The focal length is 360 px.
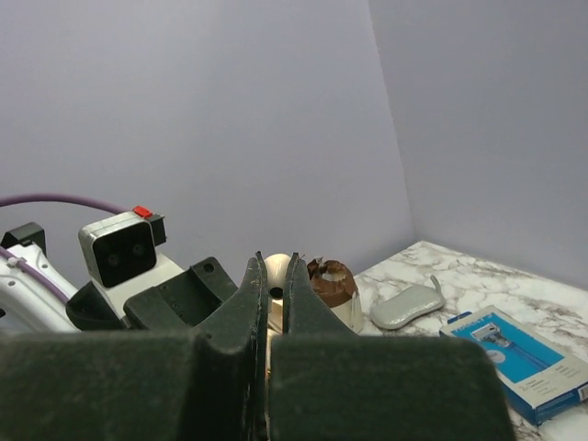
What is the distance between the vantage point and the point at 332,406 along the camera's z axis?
0.098 feet

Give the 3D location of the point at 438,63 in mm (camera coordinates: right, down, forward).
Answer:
(301, -336, 757)

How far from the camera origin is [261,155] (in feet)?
2.623

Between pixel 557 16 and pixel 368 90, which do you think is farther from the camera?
pixel 368 90

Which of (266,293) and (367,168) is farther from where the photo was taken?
(367,168)

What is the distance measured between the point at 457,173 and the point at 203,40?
618 millimetres

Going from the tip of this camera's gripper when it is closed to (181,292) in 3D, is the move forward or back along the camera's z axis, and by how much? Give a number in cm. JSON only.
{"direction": "forward", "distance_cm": 10.0}

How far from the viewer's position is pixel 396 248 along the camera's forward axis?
102.2 centimetres

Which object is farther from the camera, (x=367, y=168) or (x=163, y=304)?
(x=367, y=168)

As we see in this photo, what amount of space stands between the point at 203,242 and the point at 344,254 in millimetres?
368

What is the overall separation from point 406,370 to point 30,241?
0.495 m

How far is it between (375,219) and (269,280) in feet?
2.887

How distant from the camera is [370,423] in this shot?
29 millimetres

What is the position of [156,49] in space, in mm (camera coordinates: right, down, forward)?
(-263, -326, 672)

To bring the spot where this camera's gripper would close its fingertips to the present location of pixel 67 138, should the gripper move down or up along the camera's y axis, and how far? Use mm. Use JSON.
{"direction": "up", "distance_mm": 169}

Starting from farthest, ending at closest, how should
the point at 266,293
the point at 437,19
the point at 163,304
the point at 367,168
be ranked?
1. the point at 367,168
2. the point at 437,19
3. the point at 163,304
4. the point at 266,293

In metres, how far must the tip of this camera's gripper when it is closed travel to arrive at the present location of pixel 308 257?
0.753

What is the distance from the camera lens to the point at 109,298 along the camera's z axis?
0.242 m

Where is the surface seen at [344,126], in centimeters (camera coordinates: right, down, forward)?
(11.8, -23.5, 88.0)

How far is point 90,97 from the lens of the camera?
0.640 metres

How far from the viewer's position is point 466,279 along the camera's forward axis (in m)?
0.788

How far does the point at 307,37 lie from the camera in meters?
0.797

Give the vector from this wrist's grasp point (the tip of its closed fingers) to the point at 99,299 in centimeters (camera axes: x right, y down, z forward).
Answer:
(-15.2, 4.3, 13.9)

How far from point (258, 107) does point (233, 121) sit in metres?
0.064

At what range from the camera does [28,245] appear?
0.407 metres

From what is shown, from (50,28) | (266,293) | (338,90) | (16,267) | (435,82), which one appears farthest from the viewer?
(338,90)

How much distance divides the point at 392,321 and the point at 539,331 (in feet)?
0.798
